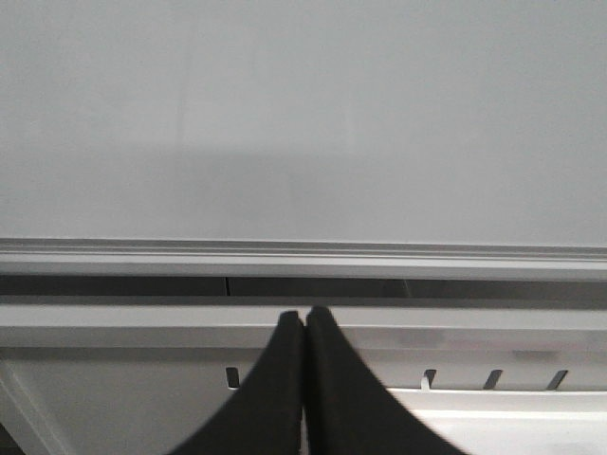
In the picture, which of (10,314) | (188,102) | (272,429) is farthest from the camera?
(10,314)

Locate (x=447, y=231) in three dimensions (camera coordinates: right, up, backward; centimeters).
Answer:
(7.1, -0.7, -23.7)

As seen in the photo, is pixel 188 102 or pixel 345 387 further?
pixel 188 102

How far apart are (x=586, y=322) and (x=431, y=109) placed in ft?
0.456

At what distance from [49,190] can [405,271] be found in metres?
0.168

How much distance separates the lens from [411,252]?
0.739ft

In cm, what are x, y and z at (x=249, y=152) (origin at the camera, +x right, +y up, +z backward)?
(-2.7, 3.1, -22.1)

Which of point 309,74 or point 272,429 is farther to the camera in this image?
point 309,74

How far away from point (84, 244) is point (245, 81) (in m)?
0.108

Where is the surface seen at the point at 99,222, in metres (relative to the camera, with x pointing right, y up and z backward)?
(-0.098, -0.002, -0.220)

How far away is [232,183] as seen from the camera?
0.741 feet

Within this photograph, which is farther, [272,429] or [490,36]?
[490,36]

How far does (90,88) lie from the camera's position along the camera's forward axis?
7.78 inches

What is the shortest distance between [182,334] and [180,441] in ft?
0.489

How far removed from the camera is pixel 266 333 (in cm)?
25.8

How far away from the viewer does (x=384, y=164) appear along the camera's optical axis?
0.230 metres

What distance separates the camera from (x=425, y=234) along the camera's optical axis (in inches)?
9.30

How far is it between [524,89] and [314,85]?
10.0 centimetres

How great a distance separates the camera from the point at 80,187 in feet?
0.701

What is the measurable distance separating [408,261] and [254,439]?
0.165m

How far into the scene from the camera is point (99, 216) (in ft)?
0.719

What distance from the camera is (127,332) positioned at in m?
0.255

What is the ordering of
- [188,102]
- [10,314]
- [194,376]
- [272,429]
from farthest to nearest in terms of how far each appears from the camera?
[194,376], [10,314], [188,102], [272,429]
